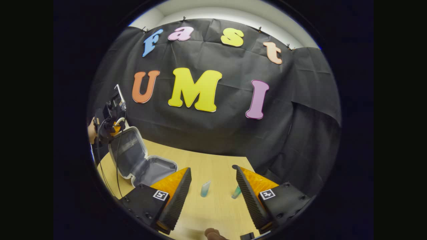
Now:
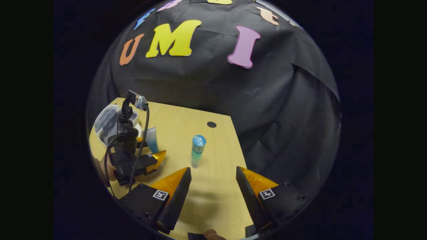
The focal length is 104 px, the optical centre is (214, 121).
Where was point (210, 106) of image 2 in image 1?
[231, 151]
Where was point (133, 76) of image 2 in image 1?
[157, 123]
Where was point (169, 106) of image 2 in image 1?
[196, 153]
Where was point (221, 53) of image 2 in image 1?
[241, 109]
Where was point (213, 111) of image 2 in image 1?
[232, 154]
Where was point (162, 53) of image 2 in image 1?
[188, 105]
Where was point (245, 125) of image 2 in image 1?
[258, 161]
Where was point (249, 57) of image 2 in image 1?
[260, 109]
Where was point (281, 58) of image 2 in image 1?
[283, 102]
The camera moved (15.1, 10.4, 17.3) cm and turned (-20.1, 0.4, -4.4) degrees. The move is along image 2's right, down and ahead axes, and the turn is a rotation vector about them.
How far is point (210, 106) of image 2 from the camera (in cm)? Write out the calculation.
Match in image 1: (231, 151)
Lens distortion: too large to triangulate
Estimated depth ~ 68.5 cm
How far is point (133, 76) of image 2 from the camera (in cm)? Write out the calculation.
Match in image 1: (157, 123)
Lens distortion: too large to triangulate
Estimated depth ~ 52.9 cm
